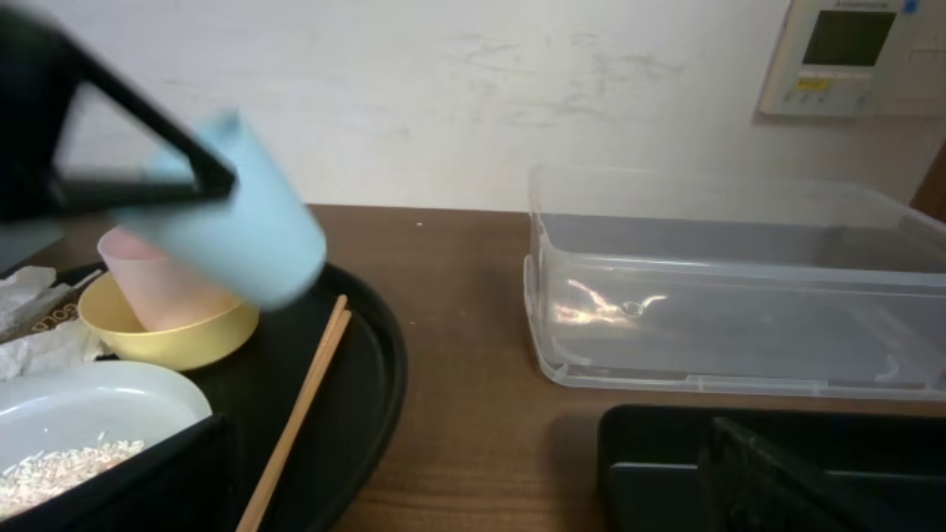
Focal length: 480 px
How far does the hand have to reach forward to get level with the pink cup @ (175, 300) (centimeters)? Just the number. 21.1
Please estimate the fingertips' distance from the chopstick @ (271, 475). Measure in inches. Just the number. 8.1
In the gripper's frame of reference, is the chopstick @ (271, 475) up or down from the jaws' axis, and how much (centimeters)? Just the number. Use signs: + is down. 13.6
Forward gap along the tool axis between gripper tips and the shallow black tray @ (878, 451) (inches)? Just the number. 5.5
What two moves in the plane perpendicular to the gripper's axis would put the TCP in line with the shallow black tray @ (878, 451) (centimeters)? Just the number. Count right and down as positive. [24.0, 14.5]
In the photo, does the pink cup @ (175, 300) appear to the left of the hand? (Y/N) Y
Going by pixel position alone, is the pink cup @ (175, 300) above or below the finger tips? above
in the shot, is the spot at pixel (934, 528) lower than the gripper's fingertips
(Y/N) Y
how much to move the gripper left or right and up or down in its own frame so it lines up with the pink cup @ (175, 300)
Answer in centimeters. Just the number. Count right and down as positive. [-20.1, 8.6]
